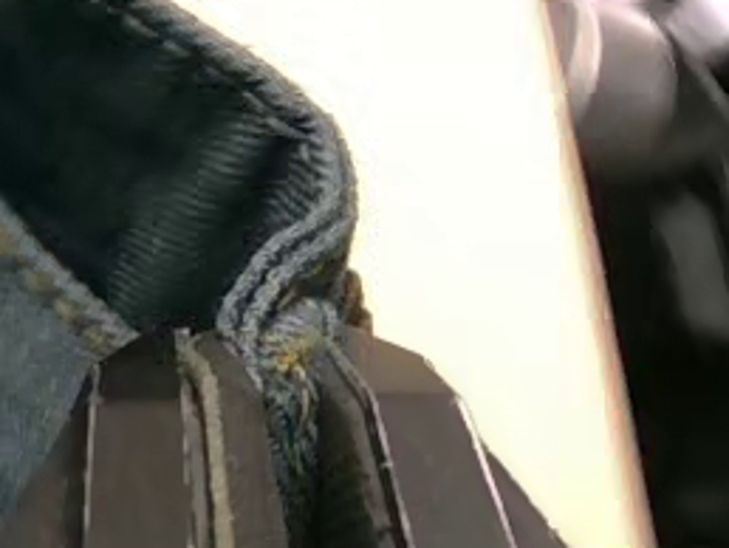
[request] Let me know the depth of the surface at (x=575, y=292).
[reply] 27.7 centimetres
[request] How much distance separates the camera from the surface at (x=182, y=29)?
[reply] 11.1 centimetres
[request] If you measured straight from the surface at (x=532, y=151) to the surface at (x=182, y=29) with a ruler, what would you get?
[reply] 19.8 centimetres
[request] Using depth, how far is the surface at (x=575, y=292) from the surface at (x=168, y=374)?
[reply] 21.0 centimetres
[request] What's the z-distance of the surface at (x=52, y=354) from the camera?
[reply] 10.4 centimetres
[request] Next: the surface at (x=168, y=374) or the surface at (x=91, y=354), which is closer to the camera?
[reply] the surface at (x=168, y=374)
[request] In terms of distance to the camera, which is greater: the surface at (x=385, y=433) or the surface at (x=532, y=151)?
[reply] the surface at (x=532, y=151)
[request] Please determine how far apart the surface at (x=52, y=354) and the surface at (x=91, y=354) are.
[reply] 0.4 centimetres
